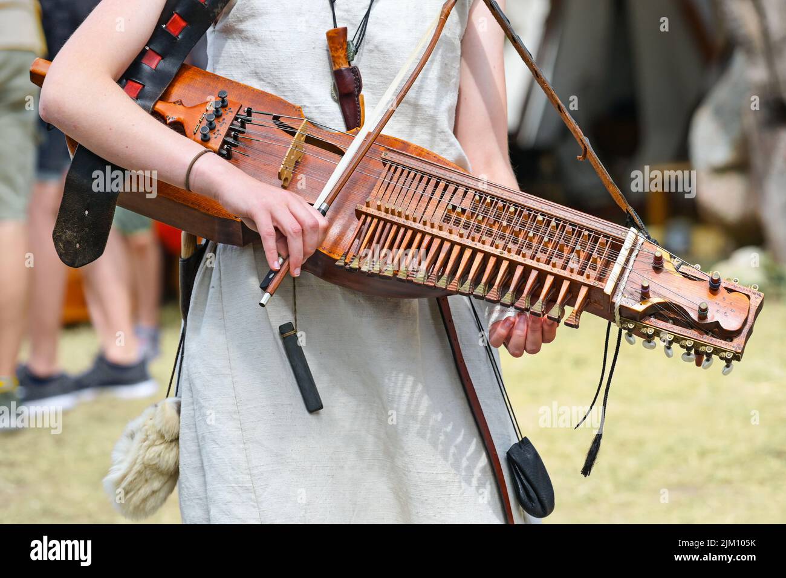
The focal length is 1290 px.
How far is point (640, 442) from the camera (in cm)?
297.3
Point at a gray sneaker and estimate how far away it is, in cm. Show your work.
Position in the image: (116, 379)
Edges: (75, 378), (157, 384)
Apparent span = sqrt((157 - 75)**2 + (384 - 378)**2) = 82 px
Real span ~ 22.1 cm
Depth = focal length * real span / apparent span = 1290 * 22.1 / 82 = 347.7 cm
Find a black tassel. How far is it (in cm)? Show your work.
Position in the image: (605, 400)
Edges: (586, 476), (620, 329)
Apparent span = sqrt((620 - 586)**2 + (476 - 329)**2) = 151 px
Real span ~ 16.9 cm
Depth = focal length * real span / apparent span = 1290 * 16.9 / 151 = 144.4 cm
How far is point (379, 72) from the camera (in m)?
1.472
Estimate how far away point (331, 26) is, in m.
1.453
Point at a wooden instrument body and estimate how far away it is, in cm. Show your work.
Position in the image: (466, 253)
Edges: (31, 71), (752, 324)
Apparent span = sqrt((752 - 31)**2 + (324 - 71)**2) = 764 px
Real span ~ 80.9 cm
Depth = focal length * real span / apparent span = 1290 * 80.9 / 764 = 136.6 cm
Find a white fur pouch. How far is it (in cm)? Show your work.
Position in the image: (146, 462)
Edges: (126, 517), (168, 397)
Apparent span = sqrt((168 - 126)**2 + (517 - 397)**2) = 127 px
Real span ~ 14.7 cm
Depth = focal length * real span / apparent span = 1290 * 14.7 / 127 = 149.3 cm
